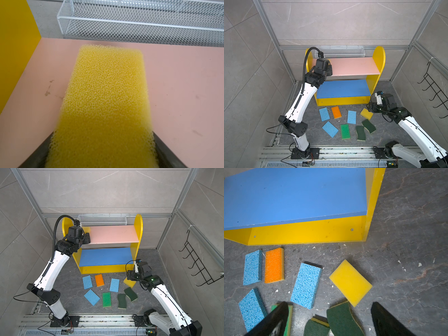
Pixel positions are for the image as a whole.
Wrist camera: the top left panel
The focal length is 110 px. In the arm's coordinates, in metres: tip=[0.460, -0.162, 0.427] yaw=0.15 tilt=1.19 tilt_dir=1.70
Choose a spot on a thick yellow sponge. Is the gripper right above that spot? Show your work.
Thick yellow sponge: pixel (107, 101)
Going straight down, the gripper lands at: (101, 137)
Offset right in the image ≈ 0.002 m
Offset up in the image ≈ 0.015 m
Image right, in the arm's axes = (cos(yaw), sin(yaw)) = (cos(0.15), sin(0.15)) = (0.989, 0.149)
Image up, in the arm's axes = (-sin(yaw), cos(yaw)) = (-0.149, 0.989)
Move = offset right × image right + offset up × image up = 0.002 × (0.989, 0.149) + 0.015 × (-0.149, 0.989) = (0.000, 0.015) m
Goal = tip + move = (0.460, -0.162) + (0.000, 0.015) = (0.460, -0.147) m
Distance to move = √(0.000² + 0.015²) = 0.015 m
Lined up (within 0.02 m)? 0.015 < 0.02, so yes
